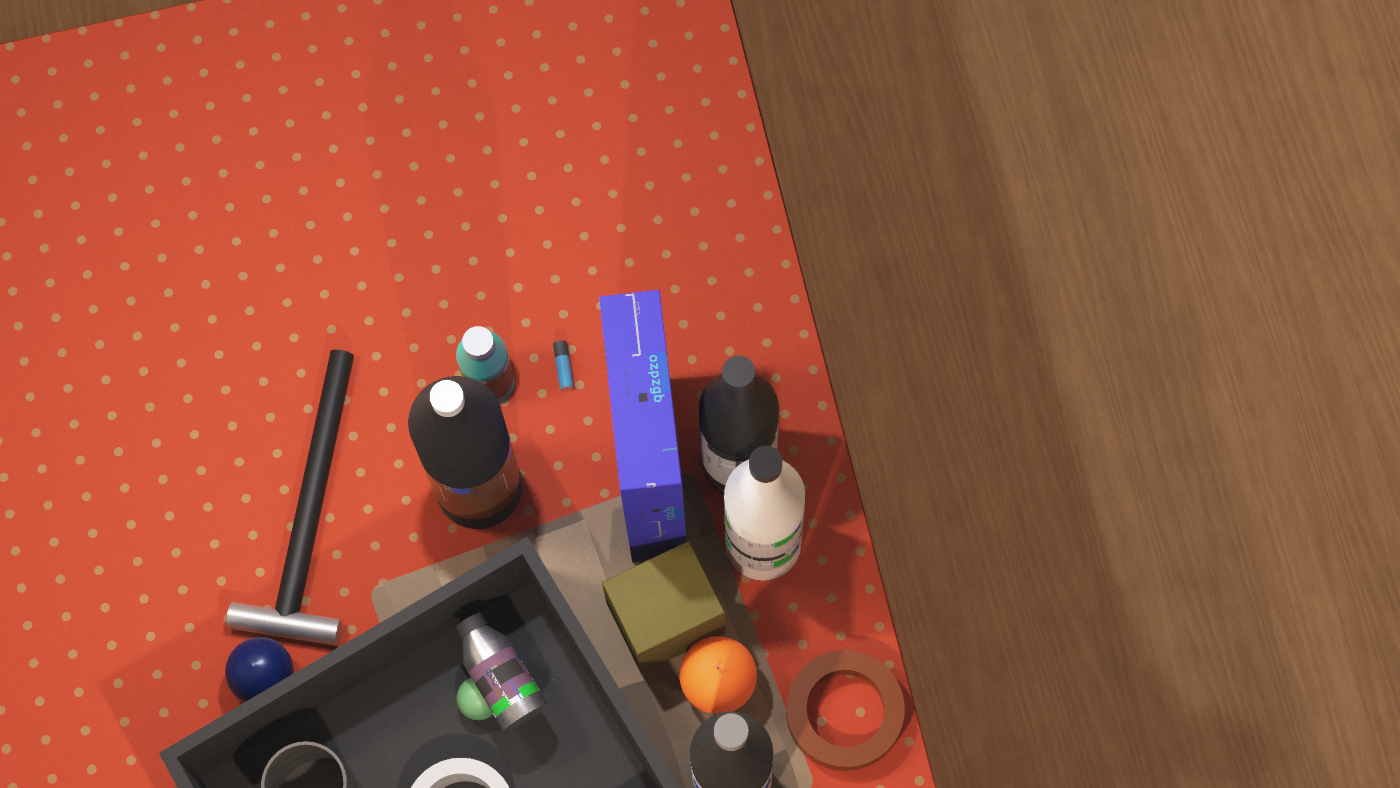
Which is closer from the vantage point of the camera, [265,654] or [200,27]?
[265,654]

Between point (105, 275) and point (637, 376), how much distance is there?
2.163ft

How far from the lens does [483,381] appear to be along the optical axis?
264.3 cm

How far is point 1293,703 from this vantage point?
347.7 centimetres

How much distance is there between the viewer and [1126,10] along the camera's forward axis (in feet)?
12.383

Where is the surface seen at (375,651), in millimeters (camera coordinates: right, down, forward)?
(-312, 247, 2562)

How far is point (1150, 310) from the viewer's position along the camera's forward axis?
364.1cm

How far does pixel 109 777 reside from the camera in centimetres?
261.3

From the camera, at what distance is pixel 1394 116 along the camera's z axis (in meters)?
3.720

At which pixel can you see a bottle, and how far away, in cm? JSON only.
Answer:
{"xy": [466, 451], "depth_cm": 244.8}

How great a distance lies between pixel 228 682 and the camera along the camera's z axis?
102.04 inches

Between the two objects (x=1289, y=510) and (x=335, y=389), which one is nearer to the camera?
(x=335, y=389)

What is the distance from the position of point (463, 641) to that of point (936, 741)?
106.5 centimetres

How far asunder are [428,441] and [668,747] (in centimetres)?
40.9

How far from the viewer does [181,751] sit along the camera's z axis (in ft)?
8.196

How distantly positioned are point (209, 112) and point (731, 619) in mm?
778

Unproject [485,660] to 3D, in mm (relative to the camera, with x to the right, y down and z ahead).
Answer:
(-206, 255, 2553)

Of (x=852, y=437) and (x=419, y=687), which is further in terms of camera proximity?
(x=852, y=437)
